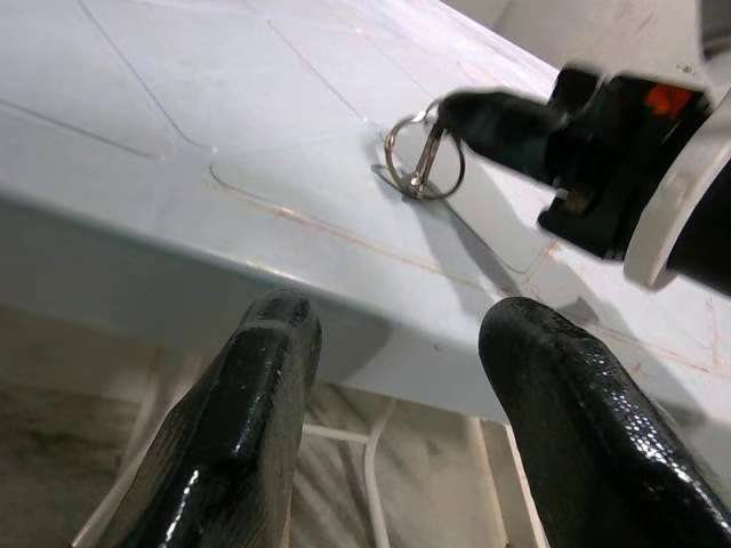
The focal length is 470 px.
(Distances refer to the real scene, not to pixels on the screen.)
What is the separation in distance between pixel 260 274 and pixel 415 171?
0.115 metres

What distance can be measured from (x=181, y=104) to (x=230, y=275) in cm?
8.4

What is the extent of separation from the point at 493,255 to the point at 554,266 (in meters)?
0.041

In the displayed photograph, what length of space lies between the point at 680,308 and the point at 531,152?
17.2 cm

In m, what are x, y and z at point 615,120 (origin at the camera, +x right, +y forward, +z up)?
(0.077, 0.146, 0.050)

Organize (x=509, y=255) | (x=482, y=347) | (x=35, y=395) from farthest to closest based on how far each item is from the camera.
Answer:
(x=35, y=395)
(x=509, y=255)
(x=482, y=347)

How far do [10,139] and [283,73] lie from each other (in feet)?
0.490

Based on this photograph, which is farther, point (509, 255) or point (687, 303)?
point (687, 303)

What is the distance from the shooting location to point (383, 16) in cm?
47.6

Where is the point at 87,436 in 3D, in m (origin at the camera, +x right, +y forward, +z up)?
(-0.508, 0.820, -0.283)

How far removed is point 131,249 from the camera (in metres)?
0.122

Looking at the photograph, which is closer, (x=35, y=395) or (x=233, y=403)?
(x=233, y=403)

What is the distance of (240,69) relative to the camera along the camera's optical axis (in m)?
0.221

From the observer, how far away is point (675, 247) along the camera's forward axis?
139 millimetres

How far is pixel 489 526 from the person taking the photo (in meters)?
0.978

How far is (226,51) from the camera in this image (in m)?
0.229

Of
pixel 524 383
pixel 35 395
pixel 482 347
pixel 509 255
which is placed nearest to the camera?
pixel 524 383

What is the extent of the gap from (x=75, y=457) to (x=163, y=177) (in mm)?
874

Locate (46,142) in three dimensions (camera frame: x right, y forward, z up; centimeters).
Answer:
(-9.0, 12.7, 3.8)

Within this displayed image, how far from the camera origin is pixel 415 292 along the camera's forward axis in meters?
0.158

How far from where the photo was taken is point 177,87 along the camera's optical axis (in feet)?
0.595

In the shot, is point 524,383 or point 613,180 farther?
point 613,180

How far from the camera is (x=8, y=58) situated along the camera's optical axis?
0.476 ft
